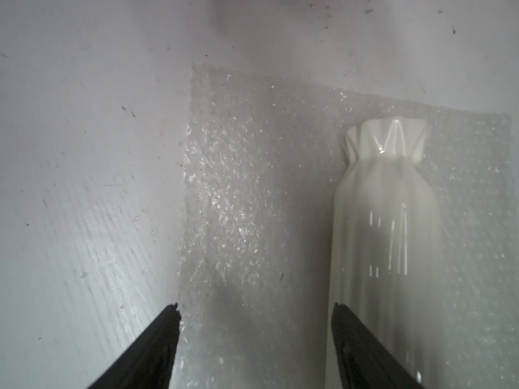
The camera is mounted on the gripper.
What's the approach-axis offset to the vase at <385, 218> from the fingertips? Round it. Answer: 5 cm.
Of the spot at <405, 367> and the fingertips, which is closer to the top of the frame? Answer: The fingertips are nearer the top of the frame than the spot at <405, 367>.
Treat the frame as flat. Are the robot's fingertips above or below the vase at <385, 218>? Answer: In the frame, the robot's fingertips are below the vase at <385, 218>.
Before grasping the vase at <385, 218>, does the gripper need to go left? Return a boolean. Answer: False
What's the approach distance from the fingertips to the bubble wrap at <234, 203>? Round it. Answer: Estimated 7 cm.
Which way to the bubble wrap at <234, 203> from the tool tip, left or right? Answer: From what I can see, left.
